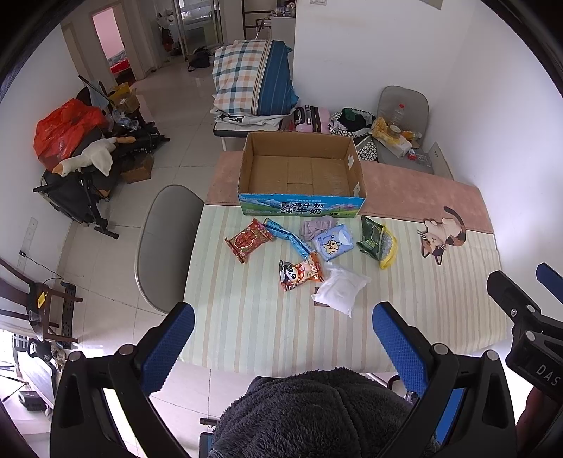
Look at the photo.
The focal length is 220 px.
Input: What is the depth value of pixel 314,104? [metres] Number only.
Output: 1.251
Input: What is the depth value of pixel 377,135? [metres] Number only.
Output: 1.170
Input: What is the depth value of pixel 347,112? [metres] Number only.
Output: 1.224
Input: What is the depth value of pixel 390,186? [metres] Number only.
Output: 0.695
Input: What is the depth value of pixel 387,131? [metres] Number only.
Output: 1.137
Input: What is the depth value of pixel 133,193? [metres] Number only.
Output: 1.567
